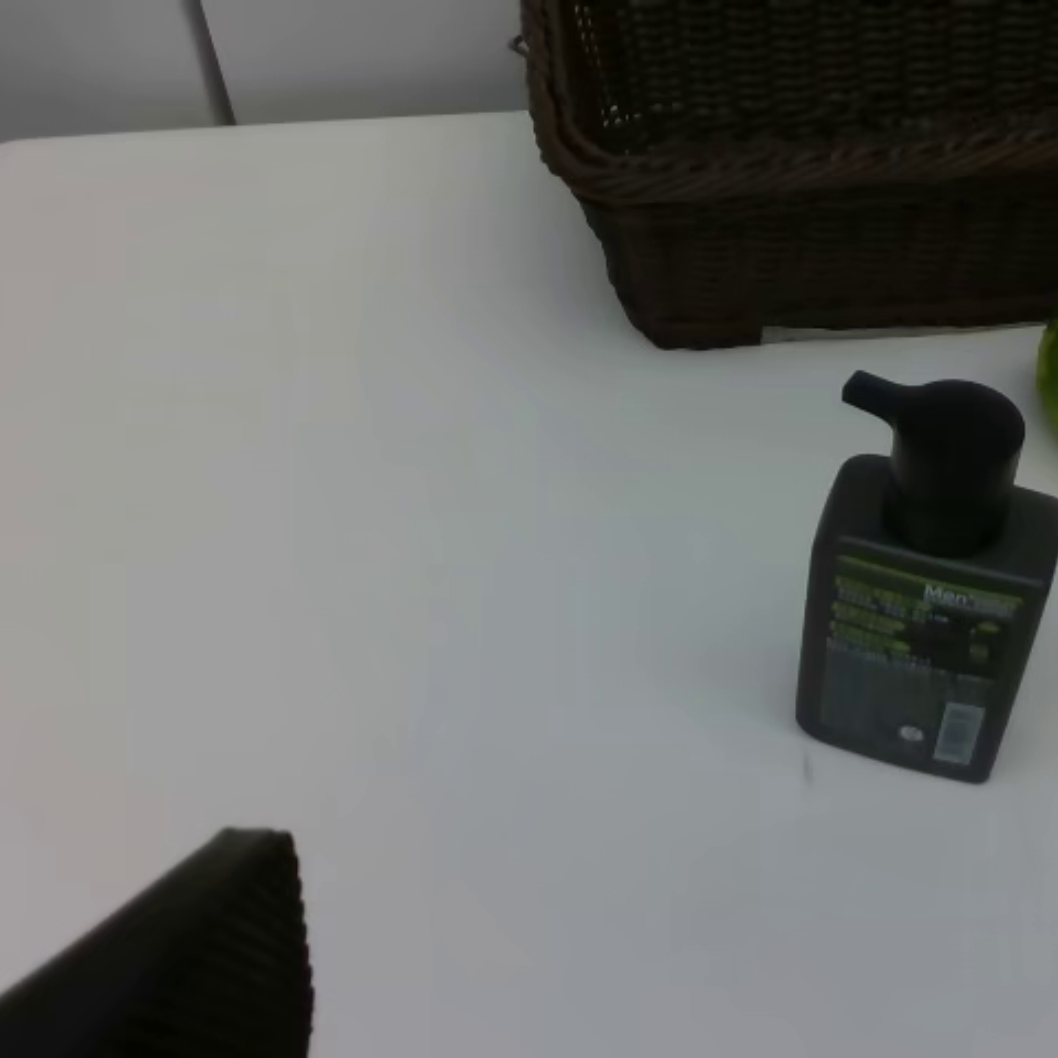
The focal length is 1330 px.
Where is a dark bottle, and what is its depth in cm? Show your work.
Position in the image: (933, 549)
Edge pixels: (814, 552), (1046, 596)
Span in pixels = √((1046 - 814)² + (596 - 552)²) = 236 px
Physical span ≈ 6.1 cm
Distance = focal length × physical span / span in pixels = 1330 × 6.1 / 236 = 34.4 cm
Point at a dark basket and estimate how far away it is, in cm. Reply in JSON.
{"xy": [781, 164], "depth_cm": 45.7}
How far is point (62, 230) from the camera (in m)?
0.580
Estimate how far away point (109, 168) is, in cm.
61.0
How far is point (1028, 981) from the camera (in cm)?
37.4
